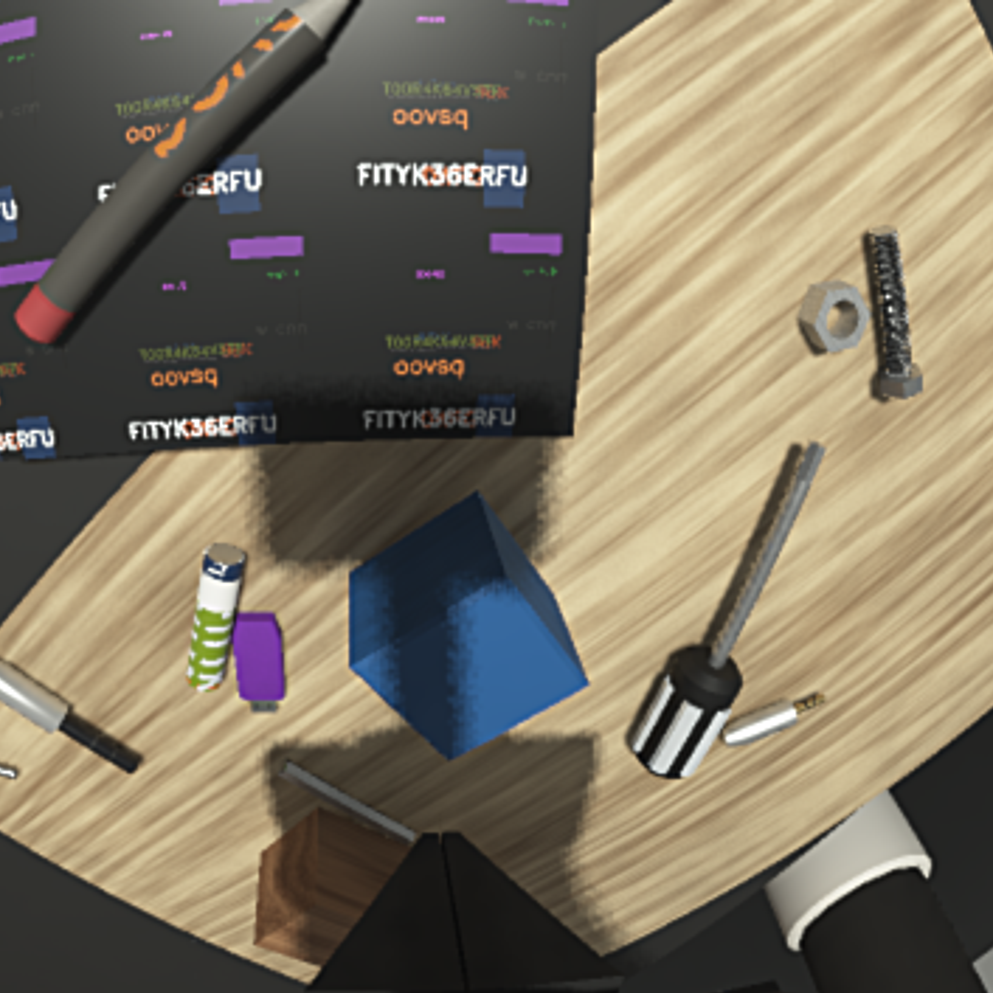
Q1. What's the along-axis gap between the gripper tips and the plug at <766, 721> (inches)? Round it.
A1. Estimated 3 inches.

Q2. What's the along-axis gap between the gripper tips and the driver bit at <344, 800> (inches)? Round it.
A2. Estimated 3 inches.

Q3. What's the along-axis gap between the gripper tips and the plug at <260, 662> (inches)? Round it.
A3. Estimated 3 inches.

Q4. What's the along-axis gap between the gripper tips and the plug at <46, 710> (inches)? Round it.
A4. Estimated 3 inches.

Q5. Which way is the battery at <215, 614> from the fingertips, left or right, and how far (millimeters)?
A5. I'd say 54 millimeters left.

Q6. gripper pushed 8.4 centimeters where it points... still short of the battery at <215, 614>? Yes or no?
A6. no

